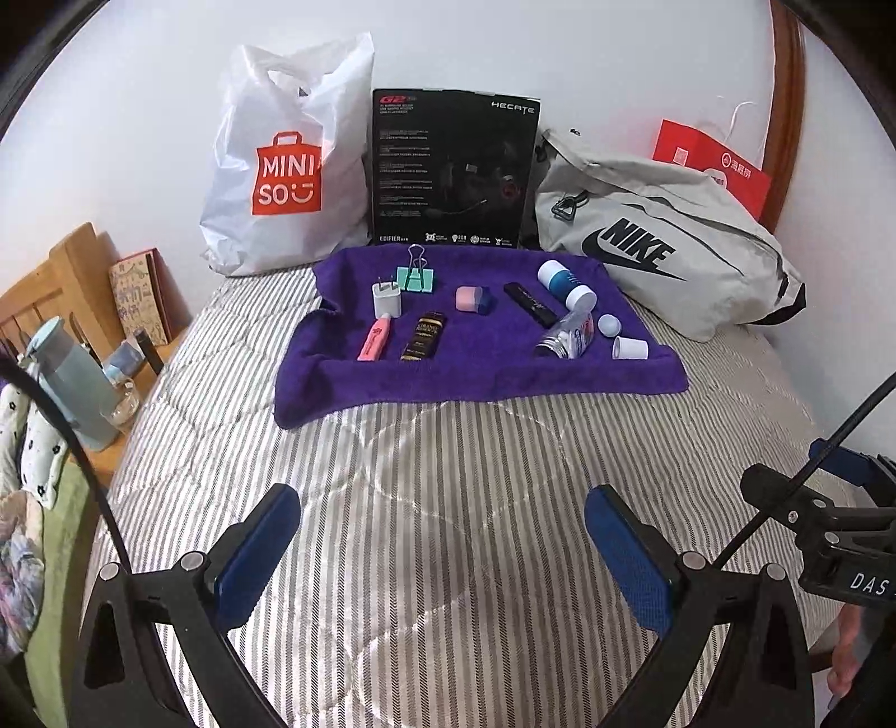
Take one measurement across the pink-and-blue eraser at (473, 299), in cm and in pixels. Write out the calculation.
Physical size ≈ 3.8 cm
Edge pixels: (455, 298), (491, 301)
Apparent size = sqrt((491 - 455)^2 + (301 - 298)^2) = 36 px
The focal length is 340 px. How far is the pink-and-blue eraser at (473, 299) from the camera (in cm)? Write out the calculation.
Distance from the camera = focal length * physical size / apparent size = 340 * 3.8 / 36 = 35.9 cm
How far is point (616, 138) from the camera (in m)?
0.39
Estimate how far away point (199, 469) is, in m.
0.22
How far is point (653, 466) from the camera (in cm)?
24.6
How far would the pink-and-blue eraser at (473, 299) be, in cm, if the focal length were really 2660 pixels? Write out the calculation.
Distance from the camera = focal length * physical size / apparent size = 2660 * 3.8 / 36 = 280.8 cm
